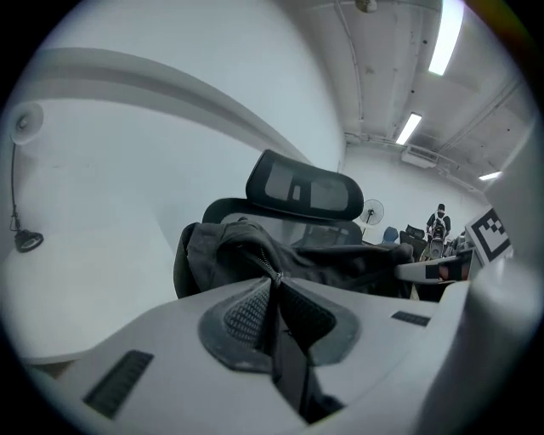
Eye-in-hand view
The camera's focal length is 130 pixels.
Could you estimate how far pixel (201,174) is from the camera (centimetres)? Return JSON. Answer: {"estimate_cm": 69.9}
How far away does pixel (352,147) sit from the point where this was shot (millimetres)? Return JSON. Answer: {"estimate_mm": 3364}
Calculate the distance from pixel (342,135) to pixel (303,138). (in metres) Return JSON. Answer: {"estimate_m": 2.378}
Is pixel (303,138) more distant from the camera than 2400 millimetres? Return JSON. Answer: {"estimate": false}
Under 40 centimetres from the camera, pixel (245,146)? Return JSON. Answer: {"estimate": false}
